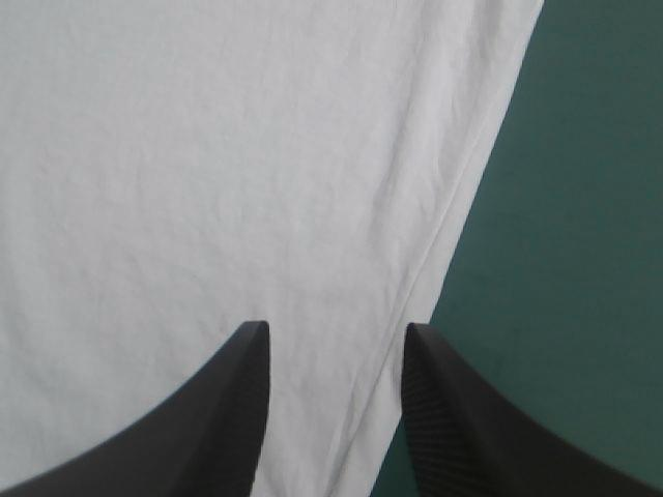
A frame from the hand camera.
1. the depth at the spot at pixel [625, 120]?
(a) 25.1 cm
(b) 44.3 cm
(a)
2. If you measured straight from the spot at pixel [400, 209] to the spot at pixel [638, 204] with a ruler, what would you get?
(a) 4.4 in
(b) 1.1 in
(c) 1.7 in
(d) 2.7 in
(a)
